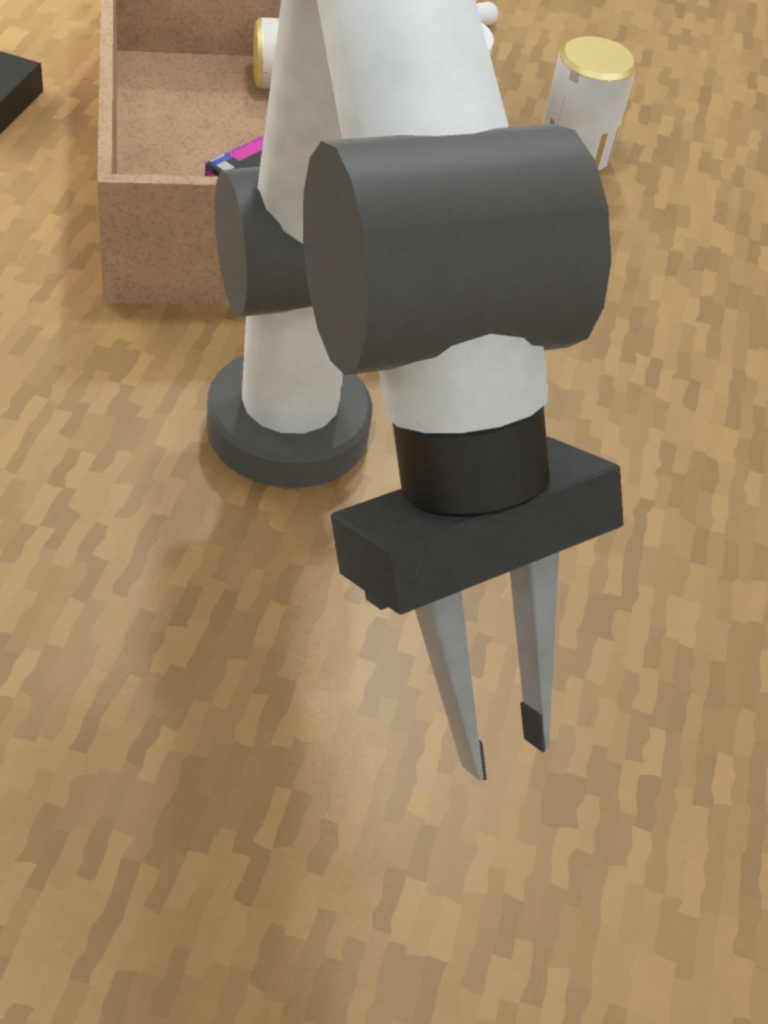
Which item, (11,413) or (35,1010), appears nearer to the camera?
(35,1010)

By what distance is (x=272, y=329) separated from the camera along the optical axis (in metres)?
0.918

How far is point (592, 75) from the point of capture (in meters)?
1.236

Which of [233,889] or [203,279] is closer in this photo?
[233,889]

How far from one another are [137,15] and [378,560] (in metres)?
0.947

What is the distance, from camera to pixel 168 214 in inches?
41.40

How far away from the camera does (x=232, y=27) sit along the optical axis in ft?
4.452

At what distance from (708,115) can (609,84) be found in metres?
0.226

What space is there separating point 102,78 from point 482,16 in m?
0.531

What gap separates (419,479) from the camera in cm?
58.7

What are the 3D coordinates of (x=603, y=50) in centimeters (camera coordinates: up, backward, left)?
(43.6, -126.4, -20.8)

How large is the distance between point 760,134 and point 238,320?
25.18 inches

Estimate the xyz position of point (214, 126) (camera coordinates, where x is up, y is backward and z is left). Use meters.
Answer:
(0.373, -1.292, 0.164)

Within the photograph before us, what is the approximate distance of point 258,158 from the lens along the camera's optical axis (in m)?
1.166

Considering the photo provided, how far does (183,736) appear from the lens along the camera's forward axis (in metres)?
0.849

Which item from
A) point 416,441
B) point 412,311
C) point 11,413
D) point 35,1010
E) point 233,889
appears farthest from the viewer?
point 11,413

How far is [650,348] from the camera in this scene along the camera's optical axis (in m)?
1.155
